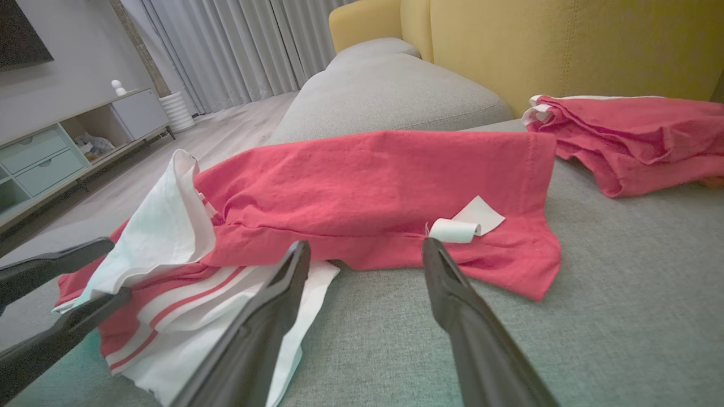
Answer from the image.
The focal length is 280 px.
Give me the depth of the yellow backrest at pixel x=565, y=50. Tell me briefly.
The depth is 42.8 cm.
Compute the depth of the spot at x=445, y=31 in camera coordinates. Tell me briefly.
That's 104.7 cm.
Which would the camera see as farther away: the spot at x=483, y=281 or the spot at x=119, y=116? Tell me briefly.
The farther one is the spot at x=119, y=116.
